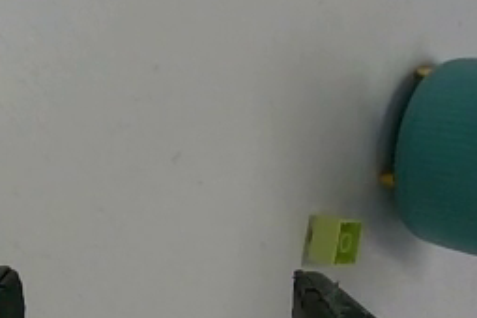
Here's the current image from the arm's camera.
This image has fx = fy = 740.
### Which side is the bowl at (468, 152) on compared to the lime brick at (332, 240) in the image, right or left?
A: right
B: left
A

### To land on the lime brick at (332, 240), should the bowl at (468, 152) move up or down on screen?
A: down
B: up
A

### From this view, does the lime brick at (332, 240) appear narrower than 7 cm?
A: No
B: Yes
B

